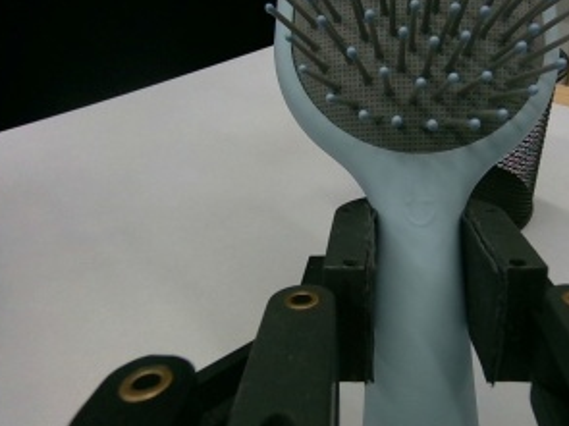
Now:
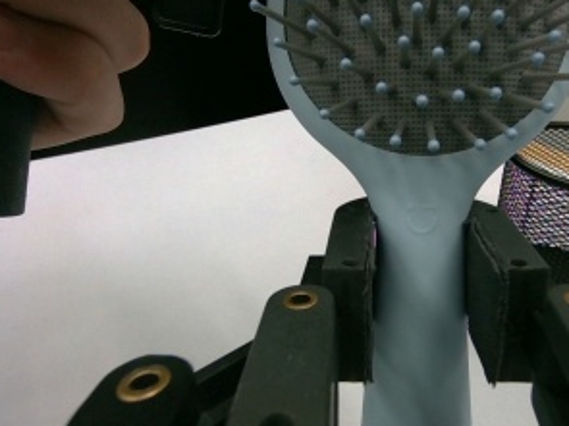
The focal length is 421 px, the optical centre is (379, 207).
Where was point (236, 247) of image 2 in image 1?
[165, 202]
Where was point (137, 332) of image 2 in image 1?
[67, 291]
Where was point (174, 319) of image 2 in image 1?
[103, 275]
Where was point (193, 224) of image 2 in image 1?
[123, 186]
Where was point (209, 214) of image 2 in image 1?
[139, 175]
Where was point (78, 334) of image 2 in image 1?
[7, 301]
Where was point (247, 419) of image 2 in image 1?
on the gripper
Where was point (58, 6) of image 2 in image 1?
out of view
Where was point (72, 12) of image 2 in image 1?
out of view
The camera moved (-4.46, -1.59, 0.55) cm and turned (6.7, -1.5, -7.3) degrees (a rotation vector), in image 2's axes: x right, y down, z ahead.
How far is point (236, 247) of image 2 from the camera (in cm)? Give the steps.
Same point in image 1: (165, 202)
Lens distortion: small
Corrected for the turn = (165, 202) rotated by (-6.7, 1.5, 7.3) degrees = (178, 225)
Shift in x = 178 − 236 = -58 px
Pixels from centre = 178 − 379 = -201 px
Depth = (focal length × move right − pixels from centre × move ahead) / shift = (421 × (-4.46) − (-201) × 0.55) / (-58) = (-1877.66 − (-110.55)) / (-58) = -1767.11 / (-58) = 30.5 cm
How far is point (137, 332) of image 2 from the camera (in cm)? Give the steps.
Same point in image 1: (67, 291)
Lens distortion: small
Corrected for the turn = (67, 291) rotated by (-6.7, 1.5, 7.3) degrees = (65, 301)
Shift in x = 65 − 137 = -72 px
Pixels from centre = 65 − 379 = -314 px
Depth = (focal length × move right − pixels from centre × move ahead) / shift = (421 × (-4.46) − (-314) × 0.55) / (-72) = (-1877.66 − (-172.7)) / (-72) = -1704.96 / (-72) = 23.7 cm
